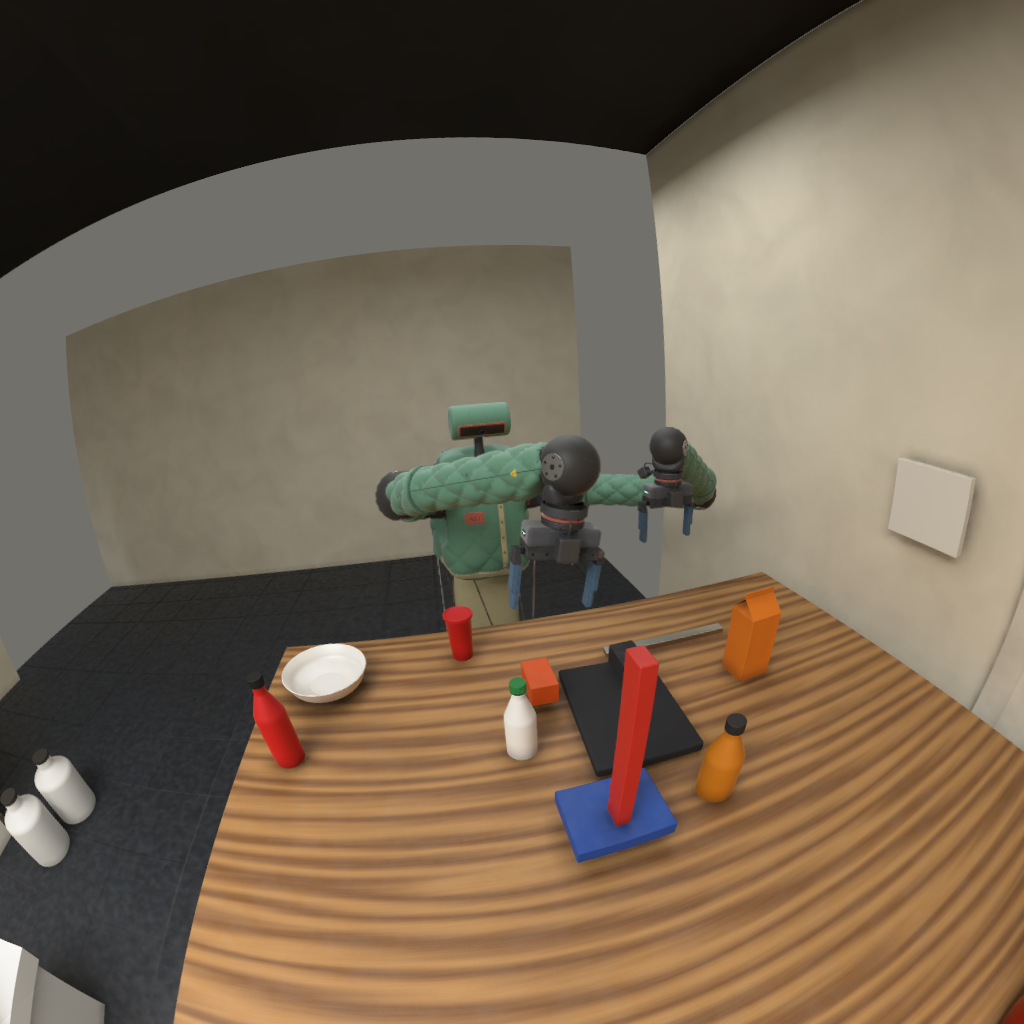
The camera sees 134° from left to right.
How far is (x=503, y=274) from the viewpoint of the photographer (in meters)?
3.537

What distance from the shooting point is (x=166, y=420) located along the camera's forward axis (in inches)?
127.40

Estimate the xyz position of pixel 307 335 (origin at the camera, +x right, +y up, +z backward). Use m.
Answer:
(-1.792, 1.547, -3.352)

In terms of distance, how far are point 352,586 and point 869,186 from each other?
4024 millimetres

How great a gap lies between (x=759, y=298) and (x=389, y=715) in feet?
5.857

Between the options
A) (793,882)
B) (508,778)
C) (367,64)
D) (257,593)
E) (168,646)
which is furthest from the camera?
(257,593)

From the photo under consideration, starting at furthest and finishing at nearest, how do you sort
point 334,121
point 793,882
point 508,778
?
point 334,121, point 508,778, point 793,882

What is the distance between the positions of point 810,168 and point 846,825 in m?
1.742

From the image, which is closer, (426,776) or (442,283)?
(426,776)

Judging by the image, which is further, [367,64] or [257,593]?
[257,593]

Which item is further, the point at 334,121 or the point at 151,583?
the point at 151,583

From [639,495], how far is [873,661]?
0.900 meters

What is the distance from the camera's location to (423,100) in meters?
1.218

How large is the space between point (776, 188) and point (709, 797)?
1793 millimetres

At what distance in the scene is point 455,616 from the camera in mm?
1048

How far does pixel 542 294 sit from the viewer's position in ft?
11.988

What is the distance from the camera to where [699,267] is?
162.9cm

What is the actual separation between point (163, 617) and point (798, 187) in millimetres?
4916

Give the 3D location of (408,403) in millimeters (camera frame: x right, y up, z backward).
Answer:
(-910, 954, -3711)

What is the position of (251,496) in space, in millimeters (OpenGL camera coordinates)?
(-2448, 146, -3631)

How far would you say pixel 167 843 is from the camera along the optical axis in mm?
1066

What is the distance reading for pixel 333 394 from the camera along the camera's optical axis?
3551 mm

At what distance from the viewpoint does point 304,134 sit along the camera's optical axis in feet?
4.212
